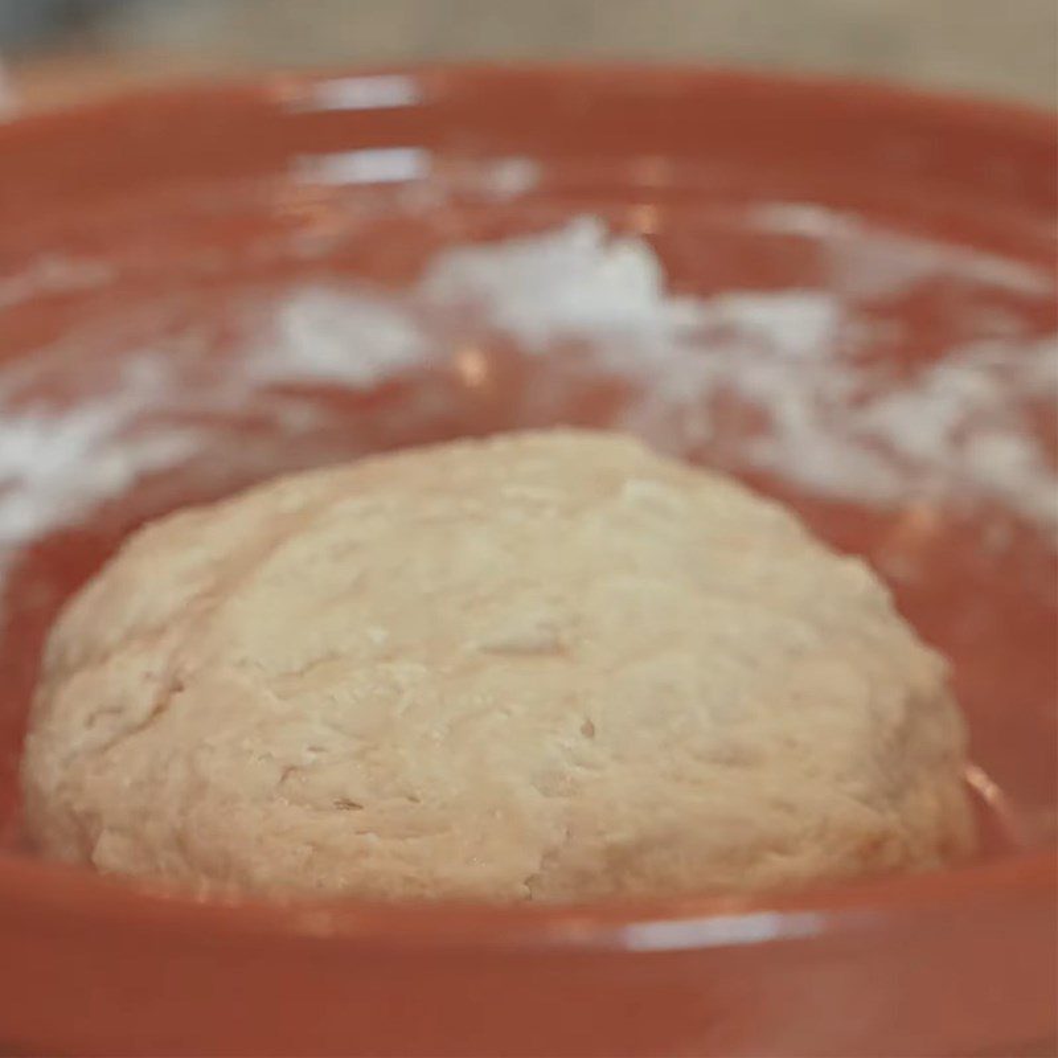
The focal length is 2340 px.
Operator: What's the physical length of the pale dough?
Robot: 160 mm
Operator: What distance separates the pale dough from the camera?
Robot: 403 mm
